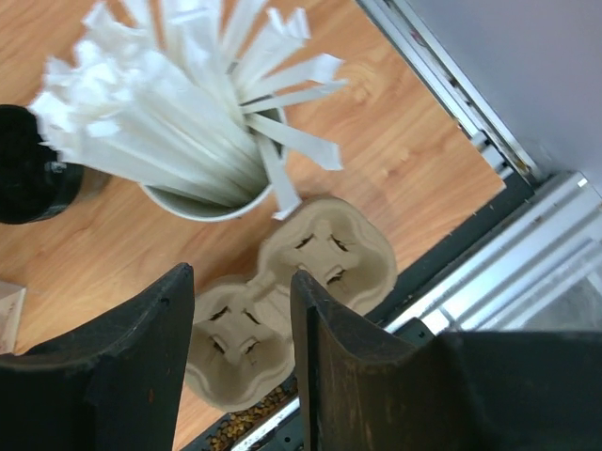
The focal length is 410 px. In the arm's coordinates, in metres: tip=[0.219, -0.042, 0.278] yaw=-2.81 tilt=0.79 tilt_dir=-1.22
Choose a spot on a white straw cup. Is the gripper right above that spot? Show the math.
White straw cup: at (195, 210)
Going straight down, the gripper lands at: (259, 219)
Gap right in the picture ~ -0.041 m
Gap up in the picture ~ 0.016 m
Picture right, in the arm's axes = (cos(yaw), sin(yaw)) = (cos(-2.81), sin(-2.81)) = (-0.946, -0.326)
Picture up, in the arm's axes = (-sin(yaw), cos(yaw)) = (0.326, -0.946)
Move = gap right * picture right + gap up * picture up = -0.041 * (-0.946, -0.326) + 0.016 * (0.326, -0.946) = (0.044, -0.002) m
New position = tip + move = (0.219, -0.042) + (0.044, -0.002) = (0.263, -0.044) m
Length of the move = sqrt(0.044**2 + (-0.002)**2) = 0.044 m
Lined up (within 0.02 m)? 0.044 >= 0.02, so no
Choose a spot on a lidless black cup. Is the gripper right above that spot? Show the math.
Lidless black cup: at (21, 187)
Going straight down, the gripper lands at: (259, 219)
Gap right in the picture ~ -0.205 m
Gap up in the picture ~ 0.034 m
Picture right, in the arm's axes = (cos(yaw), sin(yaw)) = (cos(-2.81), sin(-2.81)) = (-0.946, -0.326)
Picture up, in the arm's axes = (-sin(yaw), cos(yaw)) = (0.326, -0.946)
Move = gap right * picture right + gap up * picture up = -0.205 * (-0.946, -0.326) + 0.034 * (0.326, -0.946) = (0.205, 0.035) m
New position = tip + move = (0.219, -0.042) + (0.205, 0.035) = (0.424, -0.007) m
Length of the move = sqrt(0.205**2 + 0.035**2) = 0.208 m
Lined up (within 0.02 m)? 0.208 >= 0.02, so no
